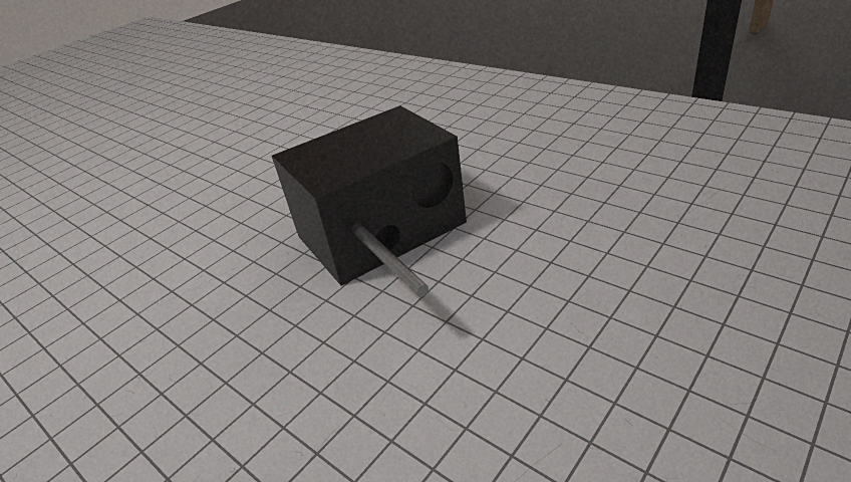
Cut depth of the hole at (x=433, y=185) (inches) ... 0.2 inches
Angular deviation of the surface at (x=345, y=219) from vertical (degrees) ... 0 deg
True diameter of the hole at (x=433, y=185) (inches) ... 1.0 inches
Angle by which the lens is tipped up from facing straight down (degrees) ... 53 deg
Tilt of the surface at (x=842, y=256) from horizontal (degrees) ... 0 deg
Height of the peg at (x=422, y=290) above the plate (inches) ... 2.4 inches
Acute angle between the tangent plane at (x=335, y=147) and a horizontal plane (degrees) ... 0 deg
